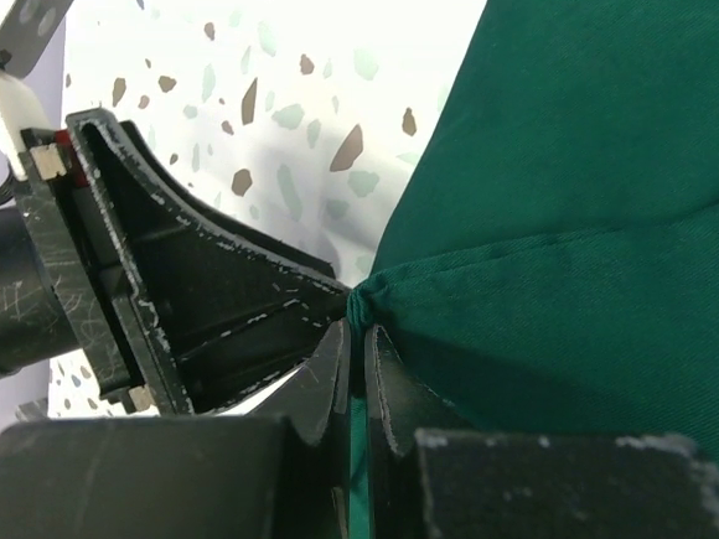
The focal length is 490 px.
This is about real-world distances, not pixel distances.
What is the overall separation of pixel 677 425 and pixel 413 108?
15.7cm

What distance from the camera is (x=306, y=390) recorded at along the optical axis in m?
0.09

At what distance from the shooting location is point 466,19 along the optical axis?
0.647 feet

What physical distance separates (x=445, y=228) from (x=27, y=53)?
151 mm

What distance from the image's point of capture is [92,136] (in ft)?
0.43

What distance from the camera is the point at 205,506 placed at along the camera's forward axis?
0.03 meters

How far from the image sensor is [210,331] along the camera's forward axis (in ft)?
0.54

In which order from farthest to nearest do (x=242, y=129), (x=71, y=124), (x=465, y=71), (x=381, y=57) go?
(x=242, y=129), (x=381, y=57), (x=465, y=71), (x=71, y=124)

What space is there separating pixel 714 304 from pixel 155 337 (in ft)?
0.55

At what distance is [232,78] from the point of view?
11.02 inches

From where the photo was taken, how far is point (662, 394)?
0.14 m

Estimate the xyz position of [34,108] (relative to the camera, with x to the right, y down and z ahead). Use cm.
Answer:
(-10.4, -5.1, 15.5)

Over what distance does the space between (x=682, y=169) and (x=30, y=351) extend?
0.22 m

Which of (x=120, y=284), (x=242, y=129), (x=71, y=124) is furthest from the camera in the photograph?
(x=242, y=129)

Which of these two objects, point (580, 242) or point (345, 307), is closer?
point (580, 242)

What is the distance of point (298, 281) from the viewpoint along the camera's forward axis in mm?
176

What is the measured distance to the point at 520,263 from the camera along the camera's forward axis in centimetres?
15.8

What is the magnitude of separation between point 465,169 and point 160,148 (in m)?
0.24

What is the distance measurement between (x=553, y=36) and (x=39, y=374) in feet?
2.01

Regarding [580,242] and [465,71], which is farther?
[465,71]

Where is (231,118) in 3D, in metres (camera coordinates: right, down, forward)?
(-0.075, -0.088, 0.286)

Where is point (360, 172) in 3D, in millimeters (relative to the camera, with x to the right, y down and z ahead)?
(0, -47, 239)

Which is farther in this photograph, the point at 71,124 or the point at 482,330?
the point at 482,330
